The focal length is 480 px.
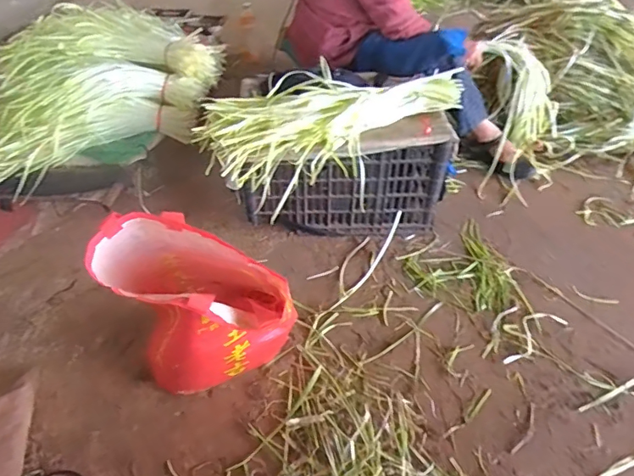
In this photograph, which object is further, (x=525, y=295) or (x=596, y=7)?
(x=596, y=7)

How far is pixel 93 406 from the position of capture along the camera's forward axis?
921mm

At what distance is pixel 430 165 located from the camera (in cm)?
116.1

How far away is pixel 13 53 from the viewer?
123.2cm

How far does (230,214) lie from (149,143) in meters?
0.303

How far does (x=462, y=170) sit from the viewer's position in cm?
154.9

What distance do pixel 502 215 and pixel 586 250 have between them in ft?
0.735

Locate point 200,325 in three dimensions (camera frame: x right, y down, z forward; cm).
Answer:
(-18.0, 13.5, 72.7)

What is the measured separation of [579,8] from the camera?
4.994ft

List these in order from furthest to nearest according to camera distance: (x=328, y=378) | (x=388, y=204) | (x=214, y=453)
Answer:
(x=388, y=204)
(x=328, y=378)
(x=214, y=453)

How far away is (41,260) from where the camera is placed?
3.899ft

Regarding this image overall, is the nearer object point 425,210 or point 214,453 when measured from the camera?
point 214,453

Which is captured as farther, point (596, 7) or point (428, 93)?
point (596, 7)

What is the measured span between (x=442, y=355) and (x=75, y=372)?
2.557 ft

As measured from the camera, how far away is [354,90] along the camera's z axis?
44.68 inches

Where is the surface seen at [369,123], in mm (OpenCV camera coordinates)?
(121, -268, 1131)

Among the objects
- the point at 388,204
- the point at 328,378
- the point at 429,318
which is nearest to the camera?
the point at 328,378

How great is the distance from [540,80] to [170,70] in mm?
1118

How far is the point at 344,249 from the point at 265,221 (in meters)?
0.228

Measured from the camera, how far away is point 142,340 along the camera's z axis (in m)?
1.028

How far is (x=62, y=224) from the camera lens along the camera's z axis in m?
1.256

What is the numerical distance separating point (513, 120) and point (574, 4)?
0.423 meters

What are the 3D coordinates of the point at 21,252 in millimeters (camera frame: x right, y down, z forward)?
(-773, 38, 1214)
